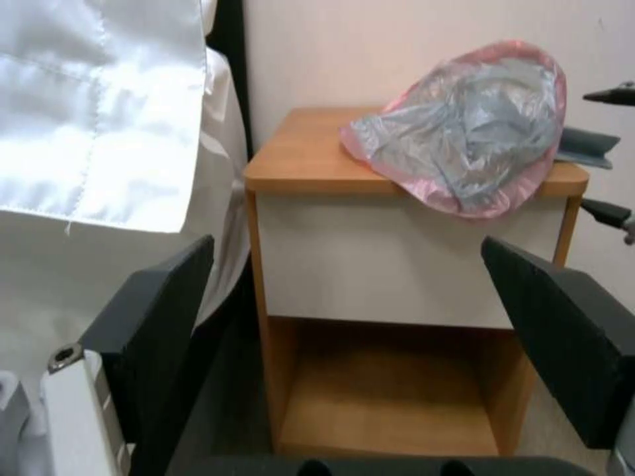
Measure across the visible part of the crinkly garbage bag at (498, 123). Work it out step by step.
Physical size ≈ 20.8 cm
Opposite edges: (400, 186), (565, 81)
Apparent size = sqrt((565 - 400)^2 + (186 - 81)^2) = 196 px
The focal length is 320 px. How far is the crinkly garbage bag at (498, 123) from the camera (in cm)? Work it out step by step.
Depth = focal length * physical size / apparent size = 320 * 20.8 / 196 = 34.0 cm
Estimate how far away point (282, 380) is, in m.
0.58
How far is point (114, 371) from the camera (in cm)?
7.1
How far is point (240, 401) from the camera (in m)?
0.70
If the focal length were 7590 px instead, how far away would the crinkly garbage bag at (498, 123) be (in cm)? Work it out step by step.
Depth = focal length * physical size / apparent size = 7590 * 20.8 / 196 = 805.5 cm
